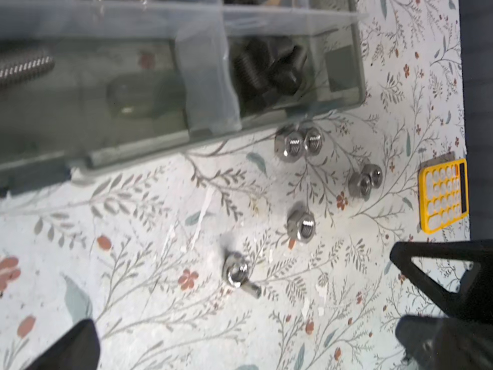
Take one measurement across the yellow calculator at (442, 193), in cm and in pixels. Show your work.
True size ≈ 8.8 cm
Endpoints: (442, 163), (444, 227)
Apparent size = √((444 - 442)² + (227 - 163)²) = 64 px
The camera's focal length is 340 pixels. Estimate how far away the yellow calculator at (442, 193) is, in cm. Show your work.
Depth = focal length · true size / apparent size = 340 · 8.8 / 64 = 46.8 cm
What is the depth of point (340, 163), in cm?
34.9
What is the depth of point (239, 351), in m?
0.26
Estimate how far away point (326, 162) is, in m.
0.33
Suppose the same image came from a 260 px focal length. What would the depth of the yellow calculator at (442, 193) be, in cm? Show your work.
Depth = focal length · true size / apparent size = 260 · 8.8 / 64 = 35.8 cm
